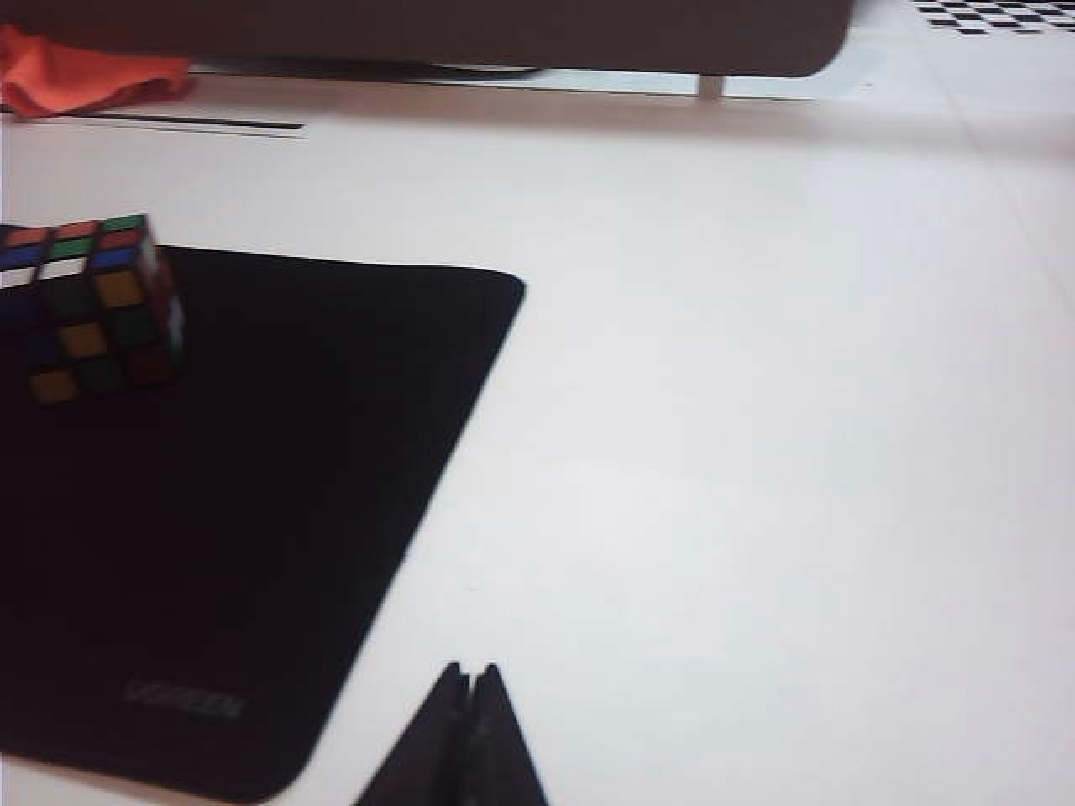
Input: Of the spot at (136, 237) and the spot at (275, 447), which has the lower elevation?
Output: The spot at (275, 447).
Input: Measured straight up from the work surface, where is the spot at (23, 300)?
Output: About 5.5 cm.
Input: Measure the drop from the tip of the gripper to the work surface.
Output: About 11.8 cm.
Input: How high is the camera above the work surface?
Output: About 20.6 cm.
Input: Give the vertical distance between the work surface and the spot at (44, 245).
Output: About 6.1 cm.
